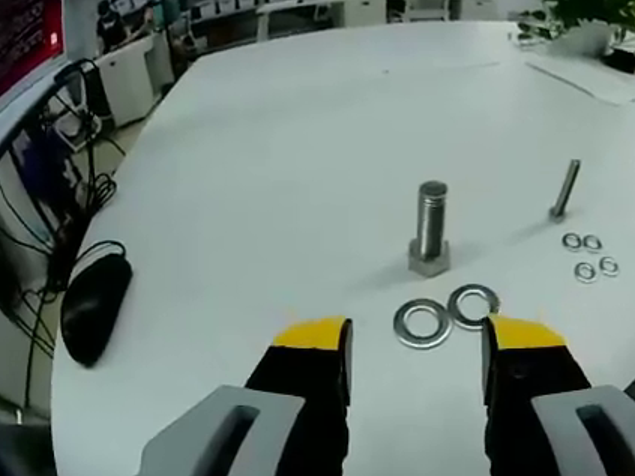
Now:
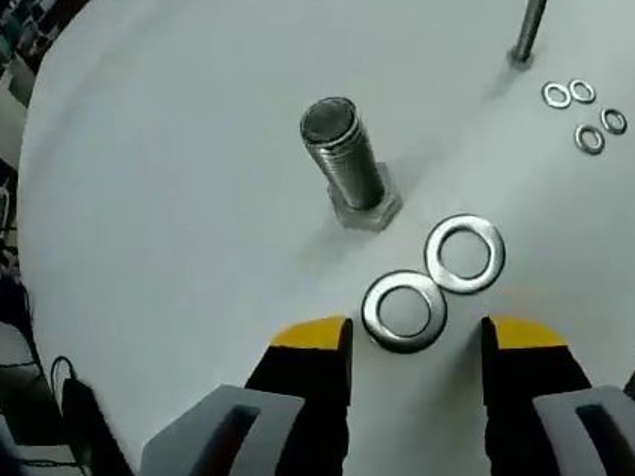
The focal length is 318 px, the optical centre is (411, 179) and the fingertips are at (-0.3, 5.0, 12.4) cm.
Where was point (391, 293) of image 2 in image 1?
[419, 310]
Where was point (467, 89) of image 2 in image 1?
[512, 221]
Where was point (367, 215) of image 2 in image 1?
[426, 262]
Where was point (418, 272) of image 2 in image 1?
[441, 306]
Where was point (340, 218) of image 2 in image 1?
[409, 257]
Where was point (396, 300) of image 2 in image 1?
[420, 316]
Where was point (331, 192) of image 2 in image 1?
[414, 235]
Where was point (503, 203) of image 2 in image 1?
[511, 290]
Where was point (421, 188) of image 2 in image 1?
[463, 266]
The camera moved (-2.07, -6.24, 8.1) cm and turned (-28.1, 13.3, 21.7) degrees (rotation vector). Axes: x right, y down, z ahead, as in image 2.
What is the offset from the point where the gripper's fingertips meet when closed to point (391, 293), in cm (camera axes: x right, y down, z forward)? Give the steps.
Same point in image 1: (419, 310)
Lens distortion: small
Corrected for the turn = (419, 310) rotated by (28.1, -13.3, -21.7) degrees = (363, 153)
Shift in y = 153 - 293 = -140 px
Pixels from centre = 153 - 179 = -26 px
Depth = (focal length × move down - pixels from centre × move ahead) / shift = (318 × (-6.24) - (-26) × 8.1) / (-140) = (-1984.32 - (-210.6)) / (-140) = -1773.72 / (-140) = 12.7 cm
Right of the camera ≈ -0.9 cm
Down from the camera ≈ 4.8 cm
Offset = (right, down, depth) - fingertips = (-0.9, 4.8, 12.7) - (-0.3, 5.0, 12.4) = (-0.6, -0.2, 0.3) cm
Would closing now pinch that exact spot? yes
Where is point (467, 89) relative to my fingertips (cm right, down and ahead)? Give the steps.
Same point in image 1: (512, 221)
Lens distortion: too large to triangulate
Depth ≈ 17.4 cm
Right of the camera ≈ 3.2 cm
Down from the camera ≈ -5.1 cm
Offset = (right, down, depth) - fingertips = (3.2, -5.1, 17.4) - (-0.3, 5.0, 12.4) = (3.5, -10.1, 5.0) cm
Would closing now pinch that exact spot? no
